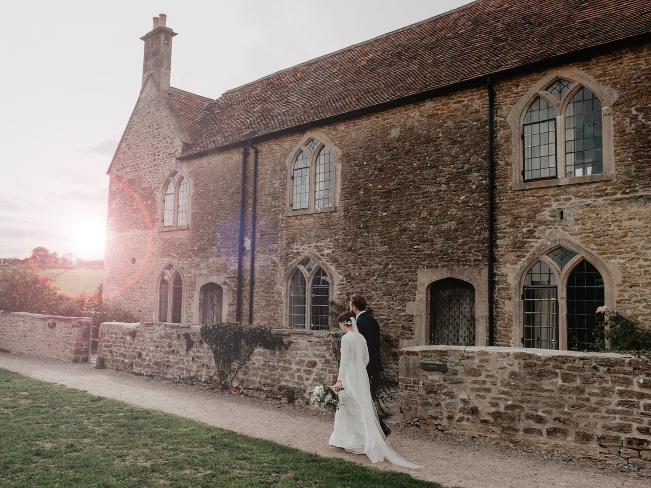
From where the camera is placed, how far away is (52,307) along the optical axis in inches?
823

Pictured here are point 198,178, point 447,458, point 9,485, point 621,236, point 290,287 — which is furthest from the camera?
point 198,178

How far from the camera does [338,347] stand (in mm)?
9243

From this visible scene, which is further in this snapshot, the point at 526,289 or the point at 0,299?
the point at 0,299

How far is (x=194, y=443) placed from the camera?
6783 mm

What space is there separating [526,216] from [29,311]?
67.5 ft

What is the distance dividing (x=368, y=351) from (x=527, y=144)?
6.86m

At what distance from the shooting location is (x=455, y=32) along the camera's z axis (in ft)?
47.1

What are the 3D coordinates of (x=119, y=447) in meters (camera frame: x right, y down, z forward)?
(-2.79, 2.75, 6.47)

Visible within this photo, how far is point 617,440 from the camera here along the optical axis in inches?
251

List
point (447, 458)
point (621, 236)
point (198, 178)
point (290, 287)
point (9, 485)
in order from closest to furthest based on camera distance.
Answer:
point (9, 485)
point (447, 458)
point (621, 236)
point (290, 287)
point (198, 178)

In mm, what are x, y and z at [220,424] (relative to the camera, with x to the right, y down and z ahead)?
(-1779, 3051, 8141)

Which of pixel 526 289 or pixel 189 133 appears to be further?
pixel 189 133

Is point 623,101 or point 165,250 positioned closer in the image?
point 623,101

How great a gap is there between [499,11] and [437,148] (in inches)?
199

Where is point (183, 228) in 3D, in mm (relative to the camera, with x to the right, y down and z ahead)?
(-5415, -589, 18348)

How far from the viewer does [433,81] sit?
12.6 metres

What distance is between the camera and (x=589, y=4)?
12.0m

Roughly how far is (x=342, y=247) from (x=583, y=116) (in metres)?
6.69

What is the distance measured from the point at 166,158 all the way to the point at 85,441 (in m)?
14.7

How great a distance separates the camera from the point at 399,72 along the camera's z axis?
14.2 m

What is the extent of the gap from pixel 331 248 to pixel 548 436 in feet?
27.1

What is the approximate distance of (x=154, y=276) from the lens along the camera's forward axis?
19191 millimetres
